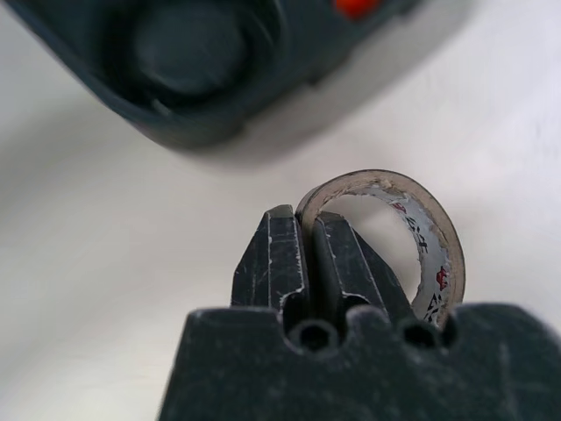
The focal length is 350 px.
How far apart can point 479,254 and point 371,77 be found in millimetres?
67

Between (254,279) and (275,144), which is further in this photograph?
(275,144)

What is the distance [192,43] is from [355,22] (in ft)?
0.167

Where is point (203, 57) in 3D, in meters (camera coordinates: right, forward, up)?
(-0.022, 0.107, 0.047)

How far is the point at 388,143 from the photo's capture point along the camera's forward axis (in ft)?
0.363

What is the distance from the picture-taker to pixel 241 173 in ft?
0.373

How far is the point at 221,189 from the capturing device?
0.114 metres

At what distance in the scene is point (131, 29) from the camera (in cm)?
10.9

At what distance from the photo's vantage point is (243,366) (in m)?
0.052

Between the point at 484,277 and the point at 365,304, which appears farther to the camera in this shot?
the point at 484,277

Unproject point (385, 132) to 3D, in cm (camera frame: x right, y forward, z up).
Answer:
(3.5, 11.2, 2.5)

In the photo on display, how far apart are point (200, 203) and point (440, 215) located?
7.3 cm

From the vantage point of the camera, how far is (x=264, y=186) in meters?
0.111

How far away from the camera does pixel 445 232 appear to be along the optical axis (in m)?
0.098

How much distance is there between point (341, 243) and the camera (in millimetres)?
82

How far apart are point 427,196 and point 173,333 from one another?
0.088 meters

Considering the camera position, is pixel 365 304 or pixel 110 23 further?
pixel 110 23

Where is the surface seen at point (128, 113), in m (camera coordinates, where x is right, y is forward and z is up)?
(-0.041, 0.097, 0.027)

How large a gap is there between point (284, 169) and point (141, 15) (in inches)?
2.63

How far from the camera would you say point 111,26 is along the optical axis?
107mm

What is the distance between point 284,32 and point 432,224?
71 millimetres
